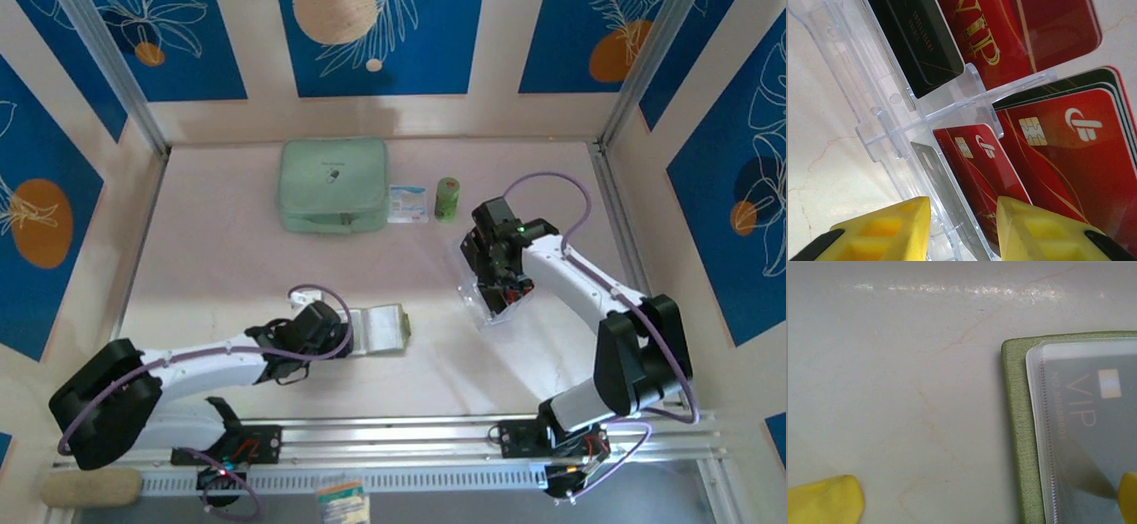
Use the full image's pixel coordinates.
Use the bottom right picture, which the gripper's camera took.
1. What is the lateral distance, with direction, from the gripper tips to the grey VIP card seen at (1115, 424)?
5.2 centimeters right
2. How much distance separates the camera from the grey VIP card seen at (1115, 424)?
10.5 centimeters
